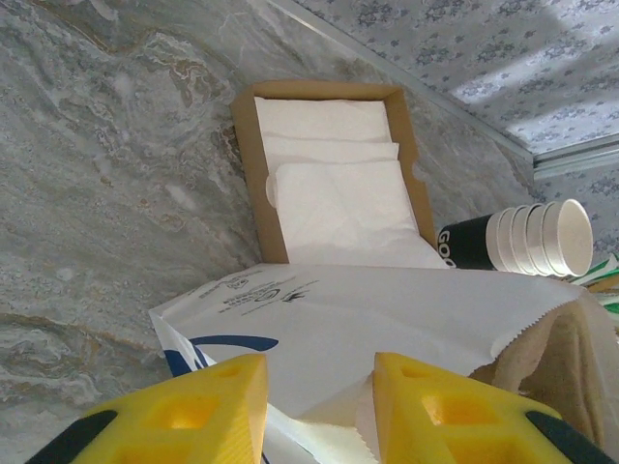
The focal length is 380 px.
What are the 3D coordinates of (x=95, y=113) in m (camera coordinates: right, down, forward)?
(-0.188, -0.102, 0.323)

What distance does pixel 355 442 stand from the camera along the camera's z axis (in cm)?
9.8

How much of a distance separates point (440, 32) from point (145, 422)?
57.4 centimetres

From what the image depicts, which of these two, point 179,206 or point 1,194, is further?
point 179,206

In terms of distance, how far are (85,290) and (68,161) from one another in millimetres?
106

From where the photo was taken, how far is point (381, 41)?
53.4 centimetres

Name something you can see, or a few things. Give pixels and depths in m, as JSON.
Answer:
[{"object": "napkin box", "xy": [334, 174], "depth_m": 0.431}]

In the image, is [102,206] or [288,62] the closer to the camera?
[102,206]

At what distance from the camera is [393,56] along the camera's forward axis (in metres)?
0.560

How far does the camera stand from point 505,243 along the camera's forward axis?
45.3 cm

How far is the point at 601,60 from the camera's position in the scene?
0.528 m

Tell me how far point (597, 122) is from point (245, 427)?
2.734 feet

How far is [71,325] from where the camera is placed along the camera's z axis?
297mm

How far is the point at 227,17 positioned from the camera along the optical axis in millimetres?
407

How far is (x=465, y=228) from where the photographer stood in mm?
515

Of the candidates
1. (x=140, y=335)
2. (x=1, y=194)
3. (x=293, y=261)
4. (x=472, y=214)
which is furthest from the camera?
(x=472, y=214)

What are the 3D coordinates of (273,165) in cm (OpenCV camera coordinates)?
(-4.1, -6.7, 38.1)

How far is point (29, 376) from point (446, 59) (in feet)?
2.014
